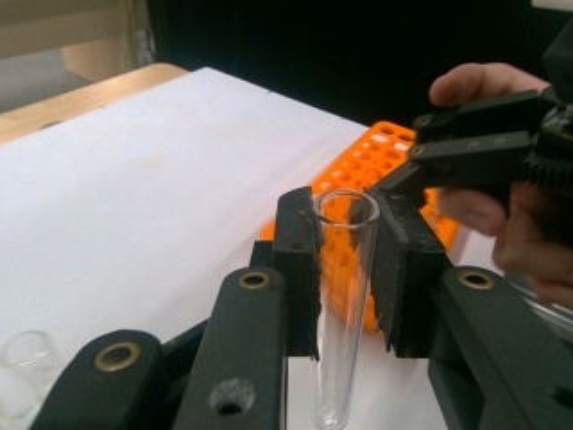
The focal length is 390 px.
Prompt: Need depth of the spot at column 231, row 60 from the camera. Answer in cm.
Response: 141.1 cm

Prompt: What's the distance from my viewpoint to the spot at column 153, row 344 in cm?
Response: 6.2 cm

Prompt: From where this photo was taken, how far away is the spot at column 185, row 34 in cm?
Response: 139.5 cm

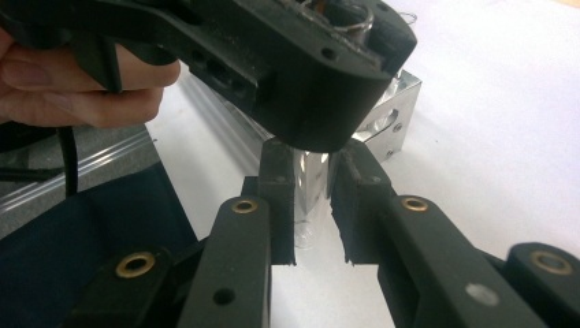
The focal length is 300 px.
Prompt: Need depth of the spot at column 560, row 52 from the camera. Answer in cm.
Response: 30.9 cm

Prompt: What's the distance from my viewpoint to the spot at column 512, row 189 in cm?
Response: 22.2 cm

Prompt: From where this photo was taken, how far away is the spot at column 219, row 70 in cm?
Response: 6.2 cm

